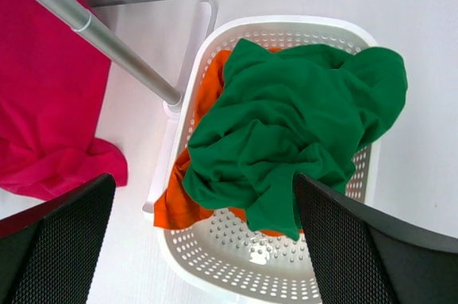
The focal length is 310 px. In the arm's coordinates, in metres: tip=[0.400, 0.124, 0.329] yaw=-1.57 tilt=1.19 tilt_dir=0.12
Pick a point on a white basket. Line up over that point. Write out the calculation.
White basket: pixel (267, 266)
Where the gripper would land: (264, 205)
Error right in the picture ≈ -0.013 m
Error up in the picture ≈ -0.073 m
Picture right, in the arm's axes = (cos(yaw), sin(yaw)) = (cos(-1.57), sin(-1.57)) = (0.001, -1.000)
Picture up, in the arm's axes = (-sin(yaw), cos(yaw)) = (1.000, 0.001)
Move = error right · picture right + error up · picture up = -0.013 · (0.001, -1.000) + (-0.073) · (1.000, 0.001) = (-0.073, 0.013) m
New position = tip + move = (0.400, 0.124) + (-0.073, 0.013) = (0.327, 0.137) m
Distance to move = √((-0.073)² + 0.013²) = 0.074 m
Lined up already (within 0.02 m)? 0.074 ≥ 0.02, so no
